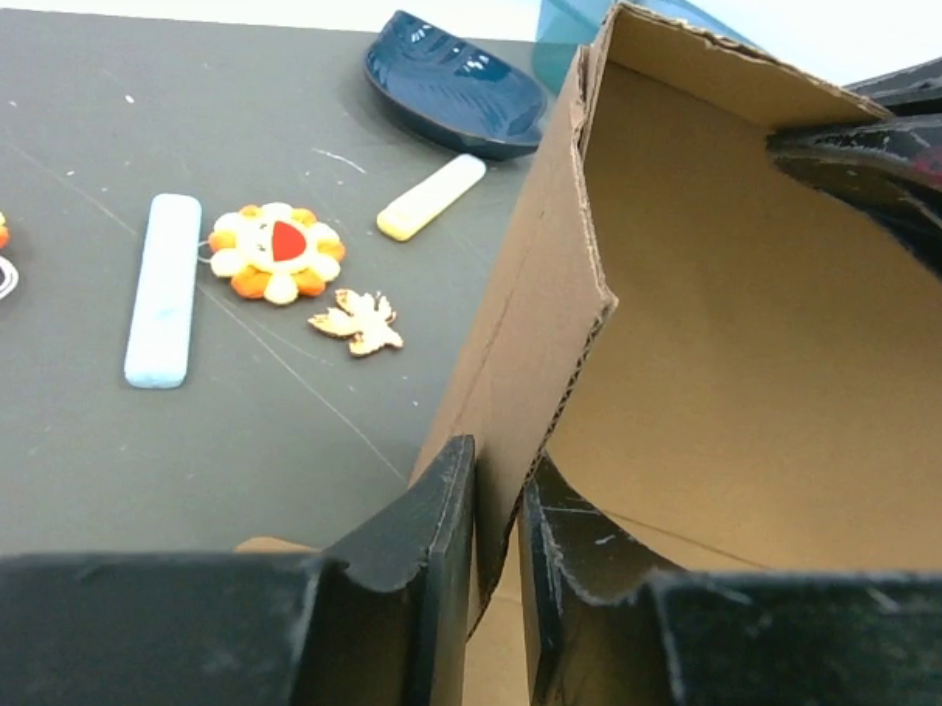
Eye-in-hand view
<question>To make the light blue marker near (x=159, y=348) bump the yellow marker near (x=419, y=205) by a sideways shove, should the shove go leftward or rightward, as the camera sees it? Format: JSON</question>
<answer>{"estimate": "rightward"}</answer>
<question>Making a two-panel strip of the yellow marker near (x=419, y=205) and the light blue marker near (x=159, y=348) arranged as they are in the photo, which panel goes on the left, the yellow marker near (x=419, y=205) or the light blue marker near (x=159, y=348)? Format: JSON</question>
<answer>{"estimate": "the light blue marker"}</answer>
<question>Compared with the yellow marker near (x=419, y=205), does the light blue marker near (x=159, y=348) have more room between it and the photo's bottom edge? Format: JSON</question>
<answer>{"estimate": "no"}</answer>
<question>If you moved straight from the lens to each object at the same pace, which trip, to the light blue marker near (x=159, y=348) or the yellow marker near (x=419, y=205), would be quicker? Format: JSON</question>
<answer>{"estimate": "the light blue marker"}</answer>
